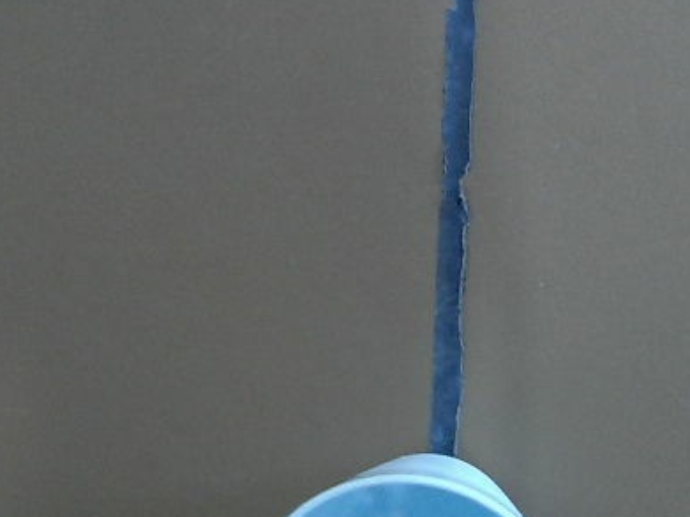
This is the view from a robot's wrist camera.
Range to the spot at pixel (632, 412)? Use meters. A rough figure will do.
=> approx. 0.25 meters
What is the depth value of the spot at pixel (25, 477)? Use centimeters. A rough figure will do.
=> approx. 27 centimeters
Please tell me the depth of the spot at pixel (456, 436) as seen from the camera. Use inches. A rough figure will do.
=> approx. 10 inches
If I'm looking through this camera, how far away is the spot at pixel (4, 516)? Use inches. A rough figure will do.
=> approx. 11 inches
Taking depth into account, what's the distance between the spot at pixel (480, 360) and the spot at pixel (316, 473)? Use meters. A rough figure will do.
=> approx. 0.06 meters
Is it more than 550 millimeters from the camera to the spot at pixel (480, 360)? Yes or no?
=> no
